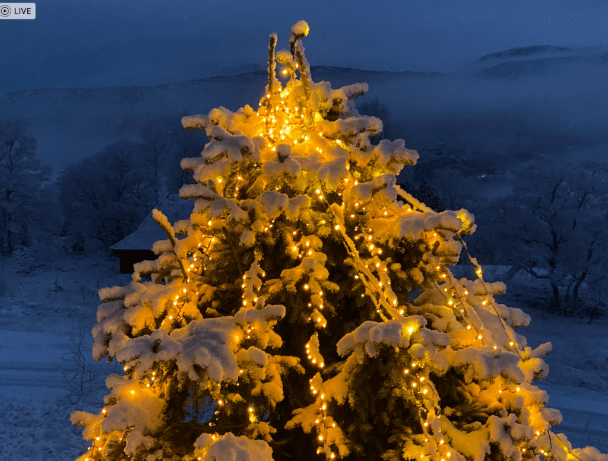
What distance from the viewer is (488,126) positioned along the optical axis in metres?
64.6

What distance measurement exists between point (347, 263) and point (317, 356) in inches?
23.6

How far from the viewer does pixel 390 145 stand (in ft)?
9.16

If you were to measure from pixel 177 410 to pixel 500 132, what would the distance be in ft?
225

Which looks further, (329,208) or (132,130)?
(132,130)

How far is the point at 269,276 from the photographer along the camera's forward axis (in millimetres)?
2938

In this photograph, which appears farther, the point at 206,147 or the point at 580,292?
the point at 580,292

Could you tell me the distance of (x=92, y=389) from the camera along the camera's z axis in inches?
415

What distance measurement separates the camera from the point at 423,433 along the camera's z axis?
233cm

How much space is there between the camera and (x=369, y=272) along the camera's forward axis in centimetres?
246

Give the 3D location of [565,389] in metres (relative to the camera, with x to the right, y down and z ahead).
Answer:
(7.84, 4.77, 12.62)

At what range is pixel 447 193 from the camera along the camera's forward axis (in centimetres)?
3156

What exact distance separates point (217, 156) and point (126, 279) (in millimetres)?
21463

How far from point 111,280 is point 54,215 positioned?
38.1 feet

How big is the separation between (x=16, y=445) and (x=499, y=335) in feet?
31.6

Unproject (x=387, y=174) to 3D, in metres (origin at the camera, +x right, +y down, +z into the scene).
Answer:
(0.51, -0.34, 2.57)

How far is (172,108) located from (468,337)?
254 ft

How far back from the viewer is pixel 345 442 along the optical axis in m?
2.40

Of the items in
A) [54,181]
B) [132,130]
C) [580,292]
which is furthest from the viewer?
[132,130]

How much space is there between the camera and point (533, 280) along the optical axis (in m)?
22.7

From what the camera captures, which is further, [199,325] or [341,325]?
[341,325]

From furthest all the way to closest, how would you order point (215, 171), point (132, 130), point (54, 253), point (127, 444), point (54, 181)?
1. point (132, 130)
2. point (54, 181)
3. point (54, 253)
4. point (215, 171)
5. point (127, 444)

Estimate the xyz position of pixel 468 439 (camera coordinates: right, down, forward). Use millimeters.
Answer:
(898, 1143, 2301)
